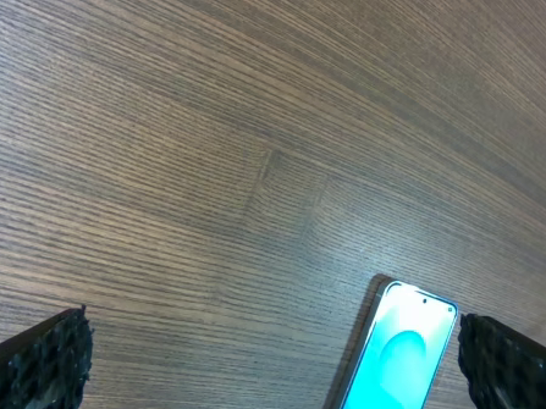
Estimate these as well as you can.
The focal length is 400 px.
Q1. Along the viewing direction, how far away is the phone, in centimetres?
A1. around 25.1 cm

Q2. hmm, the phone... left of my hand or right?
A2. right

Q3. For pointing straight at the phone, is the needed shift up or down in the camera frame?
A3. down

